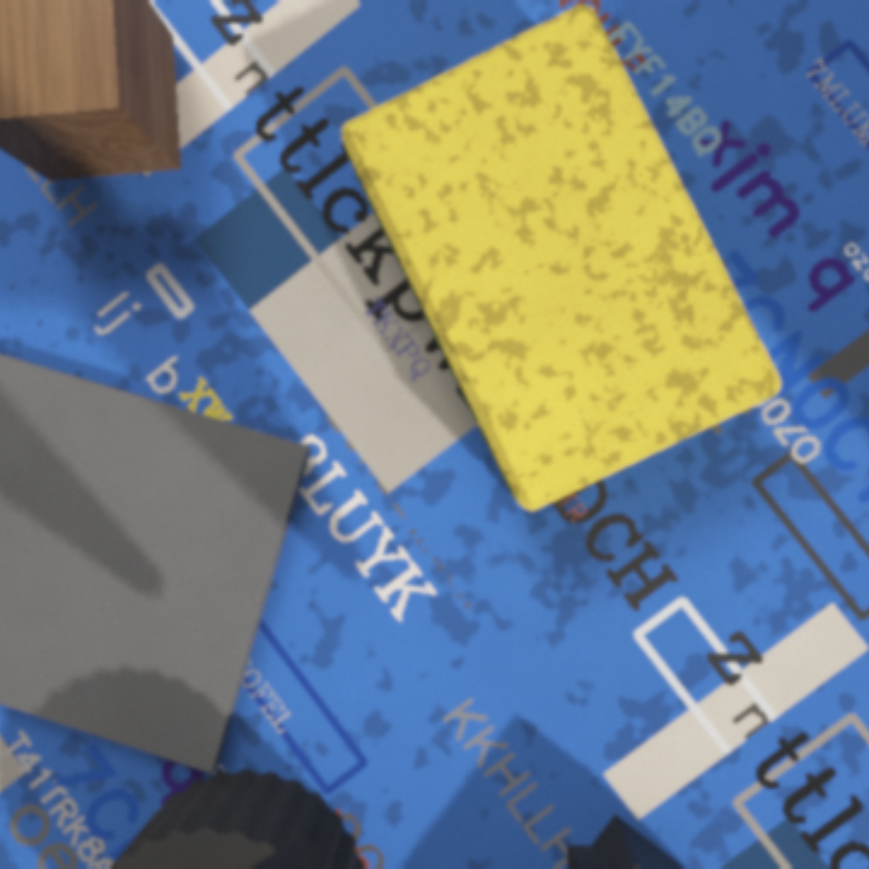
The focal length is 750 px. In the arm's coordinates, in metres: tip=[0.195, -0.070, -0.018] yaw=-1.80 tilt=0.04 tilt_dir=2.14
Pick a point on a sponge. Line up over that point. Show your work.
Sponge: at (558, 259)
Spot straight below the gripper: (444, 761)
Gap right in the picture ≈ 0.022 m
Gap up in the picture ≈ 0.112 m
Picture right, in the arm's axes = (cos(yaw), sin(yaw)) = (cos(-1.80), sin(-1.80)) = (-0.227, -0.974)
Picture up, in the arm's axes = (-sin(yaw), cos(yaw)) = (0.974, -0.227)
Move = gap right × picture right + gap up × picture up = 0.022 × (-0.227, -0.974) + 0.112 × (0.974, -0.227) = (0.104, -0.047) m
New position = tip + move = (0.195, -0.070) + (0.104, -0.047) = (0.299, -0.117) m
Length of the move = √(0.104² + (-0.047)²) = 0.114 m
Lined up before the move (within 0.02 m)? 0.114 ≥ 0.02, so no
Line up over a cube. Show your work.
Cube: at (68, 85)
Spot straight below the gripper: (444, 761)
Gap right in the picture ≈ -0.075 m
Gap up in the picture ≈ 0.145 m
Picture right, in the arm's axes = (cos(yaw), sin(yaw)) = (cos(-1.80), sin(-1.80)) = (-0.227, -0.974)
Picture up, in the arm's axes = (-sin(yaw), cos(yaw)) = (0.974, -0.227)
Move = gap right × picture right + gap up × picture up = -0.075 × (-0.227, -0.974) + 0.145 × (0.974, -0.227) = (0.158, 0.040) m
New position = tip + move = (0.195, -0.070) + (0.158, 0.040) = (0.353, -0.030) m
Length of the move = √(0.158² + 0.040²) = 0.163 m
Lined up before the move (within 0.02 m)? 0.163 ≥ 0.02, so no
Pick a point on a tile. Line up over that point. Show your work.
Tile: at (105, 561)
Spot straight below the gripper: (444, 761)
Gap right in the picture ≈ -0.080 m
Gap up in the picture ≈ 0.047 m
Picture right, in the arm's axes = (cos(yaw), sin(yaw)) = (cos(-1.80), sin(-1.80)) = (-0.227, -0.974)
Picture up, in the arm's axes = (-sin(yaw), cos(yaw)) = (0.974, -0.227)
Move = gap right × picture right + gap up × picture up = -0.080 × (-0.227, -0.974) + 0.047 × (0.974, -0.227) = (0.064, 0.067) m
New position = tip + move = (0.195, -0.070) + (0.064, 0.067) = (0.259, -0.003) m
Length of the move = √(0.064² + 0.067²) = 0.093 m
Lined up before the move (within 0.02 m)? 0.093 ≥ 0.02, so no
